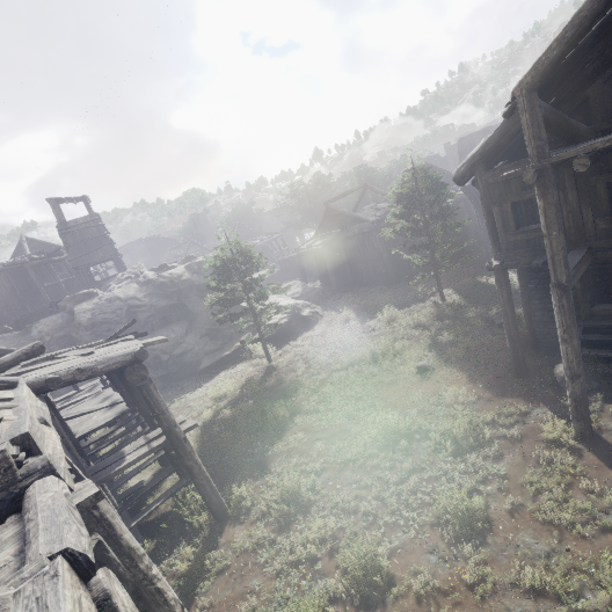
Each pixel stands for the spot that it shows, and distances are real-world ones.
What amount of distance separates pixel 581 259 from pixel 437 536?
25.0 ft

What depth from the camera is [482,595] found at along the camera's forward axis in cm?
697

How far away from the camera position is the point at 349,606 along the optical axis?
25.2 feet

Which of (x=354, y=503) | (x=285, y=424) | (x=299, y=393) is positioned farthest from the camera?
(x=299, y=393)

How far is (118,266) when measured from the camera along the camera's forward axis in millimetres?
35045

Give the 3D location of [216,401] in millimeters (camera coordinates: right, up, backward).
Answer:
(-4454, -4775, -19397)

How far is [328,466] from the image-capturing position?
11999 mm

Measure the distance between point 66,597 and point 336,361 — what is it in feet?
56.6

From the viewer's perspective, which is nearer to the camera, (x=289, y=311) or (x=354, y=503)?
(x=354, y=503)

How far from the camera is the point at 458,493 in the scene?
8809 mm

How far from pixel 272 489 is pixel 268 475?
0.75 meters

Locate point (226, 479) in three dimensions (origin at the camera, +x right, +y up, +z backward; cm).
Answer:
(-263, -584, -1314)

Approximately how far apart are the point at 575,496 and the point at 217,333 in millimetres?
21943

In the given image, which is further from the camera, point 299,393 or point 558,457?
point 299,393

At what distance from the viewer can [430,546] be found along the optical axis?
27.2 feet

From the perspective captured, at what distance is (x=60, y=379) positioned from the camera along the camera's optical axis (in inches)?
353

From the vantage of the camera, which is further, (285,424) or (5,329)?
(5,329)

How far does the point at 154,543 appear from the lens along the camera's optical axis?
1140 centimetres

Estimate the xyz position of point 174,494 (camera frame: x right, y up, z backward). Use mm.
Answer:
(-4094, -5909, -12366)

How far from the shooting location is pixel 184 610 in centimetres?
560

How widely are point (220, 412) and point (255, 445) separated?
4.07 metres

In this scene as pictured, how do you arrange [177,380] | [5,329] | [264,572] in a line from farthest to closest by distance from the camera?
[5,329]
[177,380]
[264,572]

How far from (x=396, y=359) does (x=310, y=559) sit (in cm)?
985
